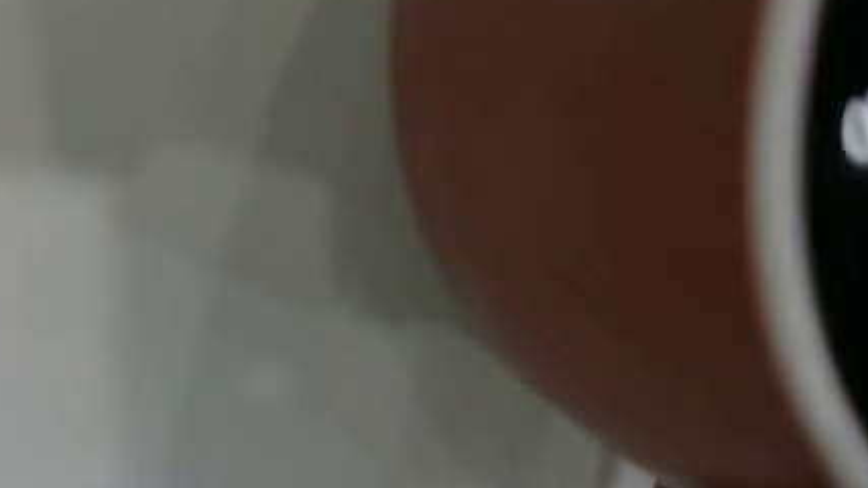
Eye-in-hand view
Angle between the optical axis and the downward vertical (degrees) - 15 deg
